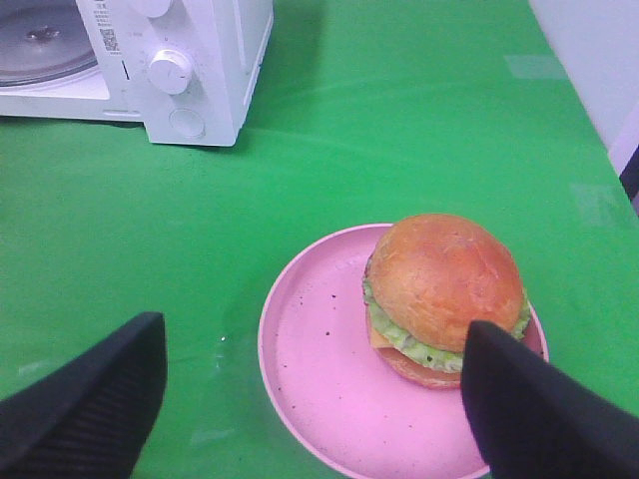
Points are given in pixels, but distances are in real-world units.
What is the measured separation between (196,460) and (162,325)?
0.27 meters

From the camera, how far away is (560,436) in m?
0.08

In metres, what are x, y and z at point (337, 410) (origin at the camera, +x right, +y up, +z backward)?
(0.013, -0.137, -0.363)

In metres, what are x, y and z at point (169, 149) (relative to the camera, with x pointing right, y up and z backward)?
(-0.164, 0.079, -0.545)

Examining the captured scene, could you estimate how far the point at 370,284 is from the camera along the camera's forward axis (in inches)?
14.03

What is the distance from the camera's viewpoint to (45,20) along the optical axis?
0.62m

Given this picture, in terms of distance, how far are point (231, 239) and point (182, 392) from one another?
0.15 m

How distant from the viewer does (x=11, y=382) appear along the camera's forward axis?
379 mm

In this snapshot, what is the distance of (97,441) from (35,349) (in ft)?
1.22

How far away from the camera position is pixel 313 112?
23.45 inches

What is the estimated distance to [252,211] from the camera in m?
0.49

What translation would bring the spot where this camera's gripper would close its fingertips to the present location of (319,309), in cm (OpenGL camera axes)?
(-0.1, -4.3, -29.6)

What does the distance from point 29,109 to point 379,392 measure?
1.530ft

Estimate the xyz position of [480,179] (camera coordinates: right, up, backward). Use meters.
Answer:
(0.169, 0.044, -0.526)

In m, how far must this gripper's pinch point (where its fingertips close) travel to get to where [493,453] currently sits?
0.04

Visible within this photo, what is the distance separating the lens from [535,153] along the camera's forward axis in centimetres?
55.4

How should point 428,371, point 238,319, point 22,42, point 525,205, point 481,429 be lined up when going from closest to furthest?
1. point 481,429
2. point 428,371
3. point 238,319
4. point 525,205
5. point 22,42

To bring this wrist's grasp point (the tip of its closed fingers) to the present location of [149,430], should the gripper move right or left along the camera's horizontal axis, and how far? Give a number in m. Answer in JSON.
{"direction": "left", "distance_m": 0.038}

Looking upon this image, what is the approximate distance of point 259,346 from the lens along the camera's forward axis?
14.65 inches

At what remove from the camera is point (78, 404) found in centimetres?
7.6

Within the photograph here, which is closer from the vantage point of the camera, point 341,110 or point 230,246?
point 230,246

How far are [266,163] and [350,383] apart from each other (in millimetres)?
257

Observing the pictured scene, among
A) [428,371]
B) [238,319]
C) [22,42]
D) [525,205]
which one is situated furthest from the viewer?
[22,42]

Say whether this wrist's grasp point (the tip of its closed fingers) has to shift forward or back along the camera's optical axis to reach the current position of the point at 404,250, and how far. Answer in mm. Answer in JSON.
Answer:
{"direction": "forward", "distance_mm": 217}

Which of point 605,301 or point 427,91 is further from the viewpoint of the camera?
point 427,91

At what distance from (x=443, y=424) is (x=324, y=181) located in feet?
0.85
